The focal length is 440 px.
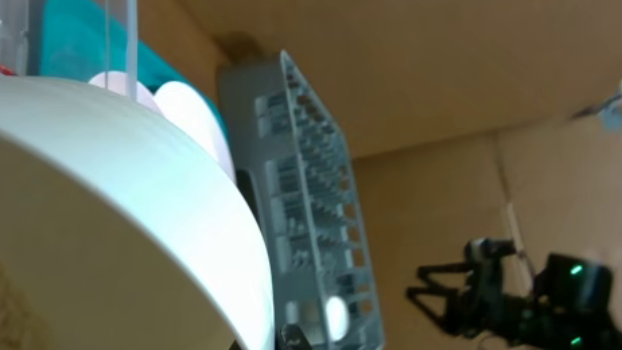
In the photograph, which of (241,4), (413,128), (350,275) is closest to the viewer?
(241,4)

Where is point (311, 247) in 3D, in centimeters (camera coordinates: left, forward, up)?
(0.0, 56.8, -9.4)

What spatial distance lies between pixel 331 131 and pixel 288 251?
491 mm

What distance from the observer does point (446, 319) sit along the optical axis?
602 mm

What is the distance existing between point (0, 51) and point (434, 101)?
0.85m

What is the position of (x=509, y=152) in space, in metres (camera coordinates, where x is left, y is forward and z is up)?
(-0.516, 1.192, 0.057)

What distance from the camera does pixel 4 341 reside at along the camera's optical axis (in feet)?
0.40

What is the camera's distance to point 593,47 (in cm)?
85.1

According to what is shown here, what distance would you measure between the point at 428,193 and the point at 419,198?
0.094 feet

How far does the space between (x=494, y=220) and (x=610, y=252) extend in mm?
257

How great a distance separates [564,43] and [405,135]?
40.6 centimetres

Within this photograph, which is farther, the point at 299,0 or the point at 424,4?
the point at 424,4

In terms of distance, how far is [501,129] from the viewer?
47.24 inches

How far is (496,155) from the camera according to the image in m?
1.20

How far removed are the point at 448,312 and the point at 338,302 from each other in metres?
0.15

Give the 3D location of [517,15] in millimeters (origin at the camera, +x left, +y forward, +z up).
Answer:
(-322, 721, 250)

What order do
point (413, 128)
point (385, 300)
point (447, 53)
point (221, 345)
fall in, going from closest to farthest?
point (221, 345) < point (447, 53) < point (413, 128) < point (385, 300)

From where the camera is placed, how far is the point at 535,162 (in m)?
1.17

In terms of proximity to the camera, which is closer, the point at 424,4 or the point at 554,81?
the point at 424,4

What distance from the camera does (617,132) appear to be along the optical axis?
1135 mm

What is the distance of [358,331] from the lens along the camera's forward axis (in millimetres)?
908

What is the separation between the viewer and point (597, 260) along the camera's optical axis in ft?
3.57

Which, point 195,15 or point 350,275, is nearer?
point 195,15
